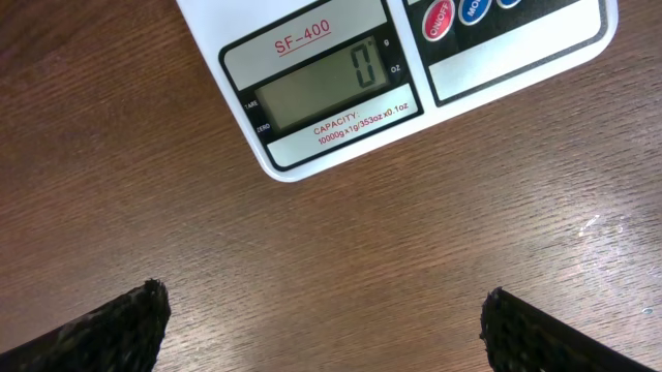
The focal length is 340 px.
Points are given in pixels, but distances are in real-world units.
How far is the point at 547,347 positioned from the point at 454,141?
103 millimetres

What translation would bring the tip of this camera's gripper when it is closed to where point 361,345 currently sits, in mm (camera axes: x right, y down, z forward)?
(18, 55, 91)

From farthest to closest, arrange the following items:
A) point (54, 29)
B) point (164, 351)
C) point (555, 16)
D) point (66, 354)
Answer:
point (164, 351), point (54, 29), point (555, 16), point (66, 354)

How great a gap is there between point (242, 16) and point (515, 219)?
15.3cm

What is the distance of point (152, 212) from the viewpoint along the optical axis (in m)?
0.175

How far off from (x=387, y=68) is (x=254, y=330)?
15.4 centimetres

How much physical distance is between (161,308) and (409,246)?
0.116 m

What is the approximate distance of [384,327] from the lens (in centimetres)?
18.3

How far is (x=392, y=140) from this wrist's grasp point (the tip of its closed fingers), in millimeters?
78

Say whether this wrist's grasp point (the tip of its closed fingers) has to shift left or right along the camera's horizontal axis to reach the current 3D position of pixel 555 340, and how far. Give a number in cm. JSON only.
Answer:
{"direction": "right", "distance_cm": 4.7}

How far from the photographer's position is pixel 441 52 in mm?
132

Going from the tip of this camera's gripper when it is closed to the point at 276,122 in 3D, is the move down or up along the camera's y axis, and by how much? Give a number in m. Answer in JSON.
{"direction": "up", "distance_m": 0.061}

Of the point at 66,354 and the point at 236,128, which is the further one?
the point at 236,128

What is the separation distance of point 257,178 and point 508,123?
12.1cm

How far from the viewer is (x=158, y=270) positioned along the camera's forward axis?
0.183 m

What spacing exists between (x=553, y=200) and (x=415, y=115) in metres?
0.083

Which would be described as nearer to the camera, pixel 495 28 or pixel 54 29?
pixel 495 28

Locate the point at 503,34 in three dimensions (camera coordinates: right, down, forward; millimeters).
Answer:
(67, -59, 129)

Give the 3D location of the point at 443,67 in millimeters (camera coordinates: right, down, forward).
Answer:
(45, -48, 134)

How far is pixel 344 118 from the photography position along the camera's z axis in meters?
0.141

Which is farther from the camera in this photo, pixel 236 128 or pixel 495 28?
pixel 236 128

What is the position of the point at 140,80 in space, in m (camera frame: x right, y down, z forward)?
(-0.091, -0.051, 0.159)

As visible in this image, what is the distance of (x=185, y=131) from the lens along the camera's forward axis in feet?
0.536

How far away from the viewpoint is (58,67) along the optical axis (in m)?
0.160

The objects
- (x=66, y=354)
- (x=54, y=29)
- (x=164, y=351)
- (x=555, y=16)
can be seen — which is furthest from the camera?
(x=164, y=351)

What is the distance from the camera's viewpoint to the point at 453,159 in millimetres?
158

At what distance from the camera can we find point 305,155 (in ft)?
0.480
